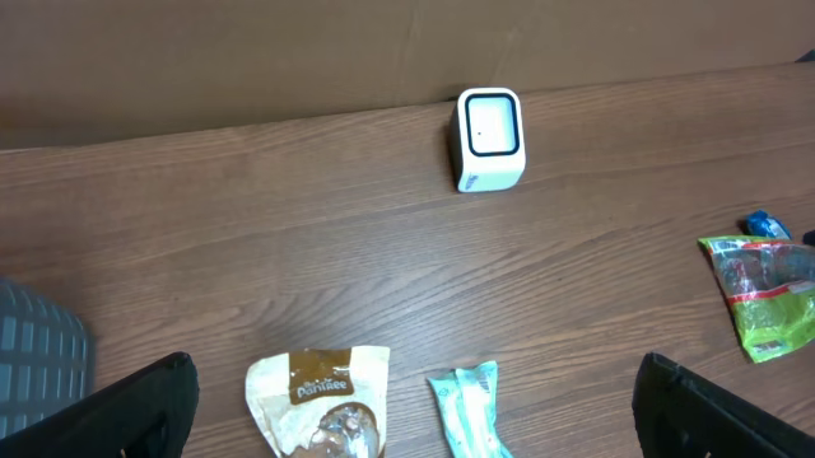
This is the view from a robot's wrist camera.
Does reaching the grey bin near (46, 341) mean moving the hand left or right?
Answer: Left
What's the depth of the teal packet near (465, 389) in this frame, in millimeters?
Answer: 486 mm
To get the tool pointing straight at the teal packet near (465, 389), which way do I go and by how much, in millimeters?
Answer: Right by 64 mm and down by 311 mm
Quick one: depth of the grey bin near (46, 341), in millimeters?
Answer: 360 mm
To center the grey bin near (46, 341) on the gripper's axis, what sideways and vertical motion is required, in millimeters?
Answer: Left by 321 mm and down by 175 mm
